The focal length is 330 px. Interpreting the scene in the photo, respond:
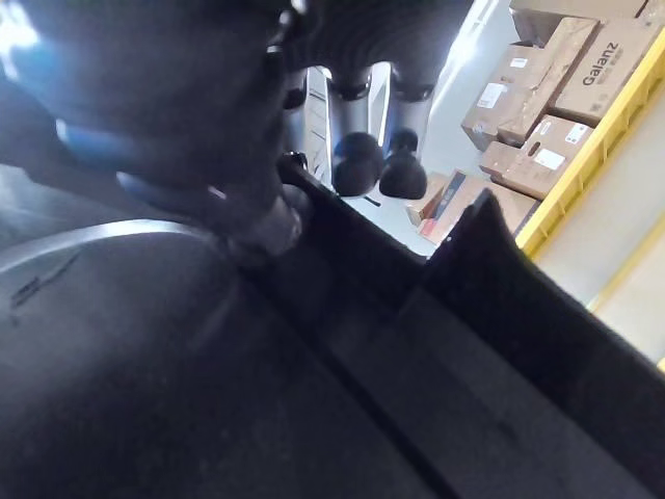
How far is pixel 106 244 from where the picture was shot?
16.5 centimetres

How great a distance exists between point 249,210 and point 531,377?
12.5cm

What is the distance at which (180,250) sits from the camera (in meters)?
0.17

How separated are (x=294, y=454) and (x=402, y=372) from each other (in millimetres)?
51

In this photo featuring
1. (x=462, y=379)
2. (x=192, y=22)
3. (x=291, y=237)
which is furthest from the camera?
(x=462, y=379)

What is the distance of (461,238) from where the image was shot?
105 mm

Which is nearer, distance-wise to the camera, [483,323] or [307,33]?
[307,33]

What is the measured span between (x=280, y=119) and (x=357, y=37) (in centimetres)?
3.4

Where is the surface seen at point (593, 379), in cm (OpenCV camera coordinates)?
(8.2, 3.4, 9.8)

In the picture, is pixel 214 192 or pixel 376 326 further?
pixel 376 326

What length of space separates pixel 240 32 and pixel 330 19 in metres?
0.03

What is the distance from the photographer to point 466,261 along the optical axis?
0.10 metres

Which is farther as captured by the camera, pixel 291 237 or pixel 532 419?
pixel 532 419

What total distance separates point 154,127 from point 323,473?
0.12 m

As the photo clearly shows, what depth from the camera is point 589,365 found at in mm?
95

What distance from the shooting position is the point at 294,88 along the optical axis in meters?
0.12

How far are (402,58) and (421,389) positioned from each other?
4.69 inches

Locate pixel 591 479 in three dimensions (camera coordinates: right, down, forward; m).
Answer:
(0.099, 0.077, 0.117)

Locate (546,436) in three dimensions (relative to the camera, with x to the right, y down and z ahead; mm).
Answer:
(97, 72, 140)

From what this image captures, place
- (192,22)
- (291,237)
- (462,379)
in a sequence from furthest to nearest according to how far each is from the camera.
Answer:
(462,379)
(291,237)
(192,22)

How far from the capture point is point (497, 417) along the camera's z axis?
0.15m

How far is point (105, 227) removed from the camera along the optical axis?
0.17 m

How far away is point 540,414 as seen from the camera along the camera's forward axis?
0.14 m
